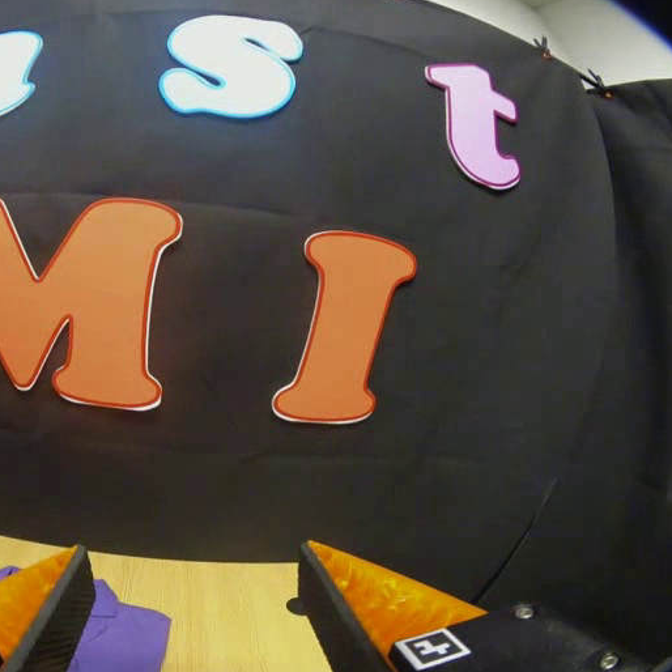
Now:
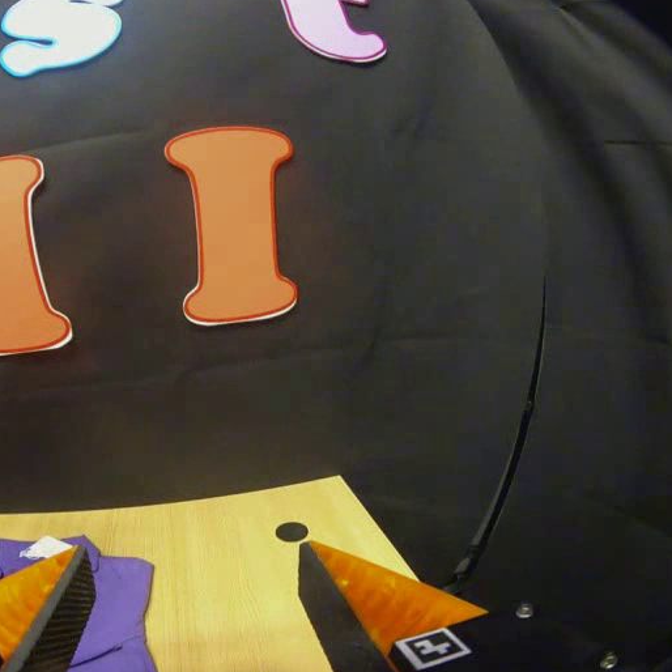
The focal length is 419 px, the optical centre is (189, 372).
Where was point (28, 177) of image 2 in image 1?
[163, 230]
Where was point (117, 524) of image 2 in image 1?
[133, 571]
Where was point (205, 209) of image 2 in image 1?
[324, 313]
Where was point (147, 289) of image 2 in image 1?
[244, 375]
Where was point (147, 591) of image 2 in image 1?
[163, 643]
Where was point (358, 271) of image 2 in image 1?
[431, 393]
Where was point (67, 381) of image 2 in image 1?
[133, 440]
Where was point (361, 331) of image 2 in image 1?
[414, 445]
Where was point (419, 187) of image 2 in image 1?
[505, 324]
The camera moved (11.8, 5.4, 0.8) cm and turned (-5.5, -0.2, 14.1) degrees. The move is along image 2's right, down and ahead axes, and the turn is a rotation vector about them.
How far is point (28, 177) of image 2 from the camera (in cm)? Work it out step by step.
In image 1: (163, 230)
Lens distortion: too large to triangulate
Depth by eye ≈ 43.3 cm
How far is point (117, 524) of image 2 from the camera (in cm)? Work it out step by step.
In image 1: (133, 571)
Lens distortion: too large to triangulate
Depth by eye ≈ 68.9 cm
